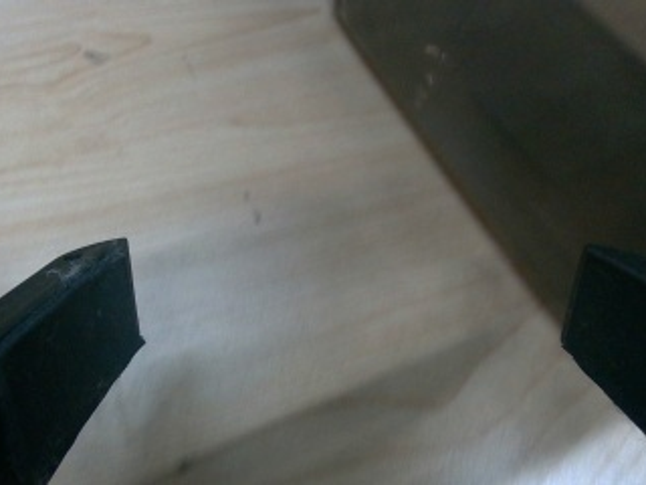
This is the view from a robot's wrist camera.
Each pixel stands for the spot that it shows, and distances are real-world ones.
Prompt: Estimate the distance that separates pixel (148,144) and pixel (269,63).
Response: 5.8 centimetres

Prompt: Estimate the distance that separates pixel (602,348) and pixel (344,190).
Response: 8.6 centimetres

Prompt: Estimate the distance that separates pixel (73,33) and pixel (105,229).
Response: 9.0 centimetres

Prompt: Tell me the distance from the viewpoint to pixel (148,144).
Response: 14.4 centimetres

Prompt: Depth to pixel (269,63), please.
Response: 16.9 centimetres

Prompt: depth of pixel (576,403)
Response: 12.2 centimetres

